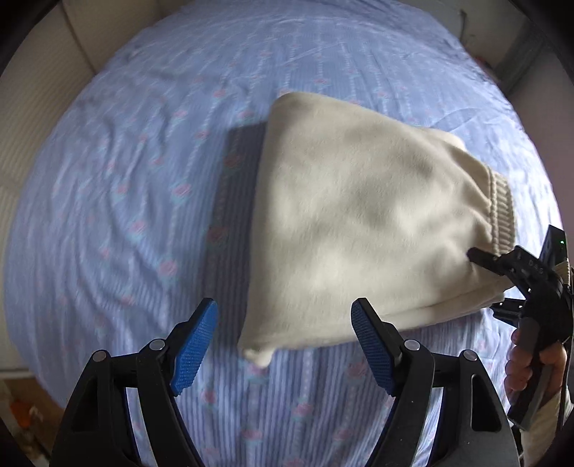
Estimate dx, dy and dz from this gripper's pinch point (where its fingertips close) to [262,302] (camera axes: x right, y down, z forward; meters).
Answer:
(-0.017, 0.012, 0.042)

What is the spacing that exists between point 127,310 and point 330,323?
0.715ft

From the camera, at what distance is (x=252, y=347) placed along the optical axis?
17.0 cm

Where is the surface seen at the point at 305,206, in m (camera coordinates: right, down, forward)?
(0.018, -0.031, 0.185)

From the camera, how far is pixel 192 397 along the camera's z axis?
0.180 metres

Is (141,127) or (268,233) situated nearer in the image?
(268,233)

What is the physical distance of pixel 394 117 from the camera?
27.1 centimetres

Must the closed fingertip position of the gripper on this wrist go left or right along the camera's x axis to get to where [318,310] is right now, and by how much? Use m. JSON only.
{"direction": "right", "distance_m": 0.027}

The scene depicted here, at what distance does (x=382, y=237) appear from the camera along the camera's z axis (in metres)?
0.175

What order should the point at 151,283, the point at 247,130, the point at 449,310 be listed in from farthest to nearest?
the point at 247,130 → the point at 151,283 → the point at 449,310

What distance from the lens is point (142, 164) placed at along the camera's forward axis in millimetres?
242

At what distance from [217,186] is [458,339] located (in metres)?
0.347

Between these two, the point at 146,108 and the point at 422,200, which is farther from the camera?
the point at 146,108

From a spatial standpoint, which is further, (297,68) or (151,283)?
(297,68)

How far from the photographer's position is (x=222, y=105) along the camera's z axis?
26.5 centimetres

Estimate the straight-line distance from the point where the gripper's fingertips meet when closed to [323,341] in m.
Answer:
0.066

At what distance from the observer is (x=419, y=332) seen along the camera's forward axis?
197 mm

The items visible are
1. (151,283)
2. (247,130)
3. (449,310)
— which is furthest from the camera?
(247,130)

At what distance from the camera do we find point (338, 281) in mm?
171

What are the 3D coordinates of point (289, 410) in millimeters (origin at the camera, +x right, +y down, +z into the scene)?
(6, 171, 181)

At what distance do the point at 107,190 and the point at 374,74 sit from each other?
49.0cm

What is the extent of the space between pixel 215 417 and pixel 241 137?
0.329 metres

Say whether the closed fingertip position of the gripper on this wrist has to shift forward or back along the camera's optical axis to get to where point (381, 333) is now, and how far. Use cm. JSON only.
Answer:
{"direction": "back", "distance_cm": 5.1}

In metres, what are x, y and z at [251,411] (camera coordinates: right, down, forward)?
(-0.033, 0.173, 0.180)

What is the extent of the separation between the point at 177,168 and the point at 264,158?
0.377ft

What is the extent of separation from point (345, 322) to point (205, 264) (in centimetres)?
14.3

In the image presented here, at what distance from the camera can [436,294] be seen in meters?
0.169
